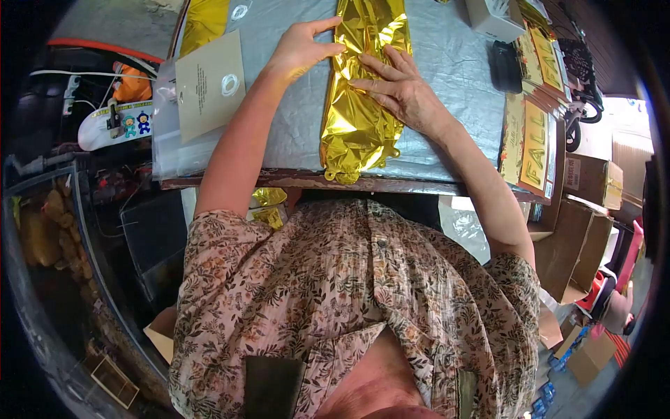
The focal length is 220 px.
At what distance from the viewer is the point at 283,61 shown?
0.728 ft

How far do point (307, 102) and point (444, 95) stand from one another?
0.23m

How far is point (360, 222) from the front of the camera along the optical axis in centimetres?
34.5

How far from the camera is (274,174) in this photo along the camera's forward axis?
0.35m

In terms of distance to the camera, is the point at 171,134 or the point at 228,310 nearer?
the point at 228,310

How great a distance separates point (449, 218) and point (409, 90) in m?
1.01

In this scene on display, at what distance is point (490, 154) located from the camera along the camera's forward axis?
296 mm

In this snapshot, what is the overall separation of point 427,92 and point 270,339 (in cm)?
35.5

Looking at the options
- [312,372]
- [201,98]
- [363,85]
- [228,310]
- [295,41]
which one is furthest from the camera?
[201,98]

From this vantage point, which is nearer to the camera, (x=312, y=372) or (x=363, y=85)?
(x=312, y=372)

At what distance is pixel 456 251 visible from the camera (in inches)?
11.70

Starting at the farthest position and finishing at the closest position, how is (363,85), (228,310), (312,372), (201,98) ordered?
1. (201,98)
2. (363,85)
3. (228,310)
4. (312,372)

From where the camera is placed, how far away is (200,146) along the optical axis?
35.4 cm

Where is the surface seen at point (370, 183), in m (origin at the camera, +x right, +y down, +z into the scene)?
(0.062, -0.039, 0.327)

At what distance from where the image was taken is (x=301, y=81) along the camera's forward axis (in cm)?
31.0

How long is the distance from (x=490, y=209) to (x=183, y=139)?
55.7 cm

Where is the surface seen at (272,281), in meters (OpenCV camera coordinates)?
(-0.070, 0.087, 0.242)

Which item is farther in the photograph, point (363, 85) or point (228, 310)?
point (363, 85)

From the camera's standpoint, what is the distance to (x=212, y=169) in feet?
0.82

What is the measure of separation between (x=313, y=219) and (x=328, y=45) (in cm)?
28.9

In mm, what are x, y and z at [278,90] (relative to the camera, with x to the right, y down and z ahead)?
(-67, -154, 243)

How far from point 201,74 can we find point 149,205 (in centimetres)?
119.8

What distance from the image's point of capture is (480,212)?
26.4cm
